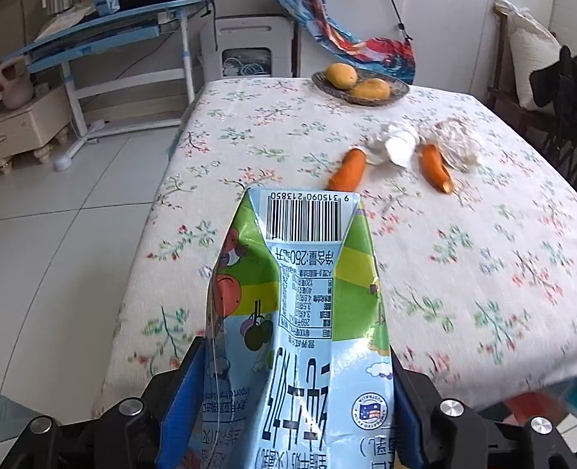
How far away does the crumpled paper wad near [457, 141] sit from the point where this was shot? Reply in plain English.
Its depth is about 30.9 centimeters.
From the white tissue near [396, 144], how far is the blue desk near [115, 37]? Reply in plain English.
approx 103.2 centimeters
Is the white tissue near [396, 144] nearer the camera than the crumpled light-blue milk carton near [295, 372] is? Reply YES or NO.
NO
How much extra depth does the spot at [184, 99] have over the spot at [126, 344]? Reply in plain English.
Depth difference is 124.6 centimeters.
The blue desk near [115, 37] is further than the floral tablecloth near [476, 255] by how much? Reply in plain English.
Close to 60.6 centimeters.
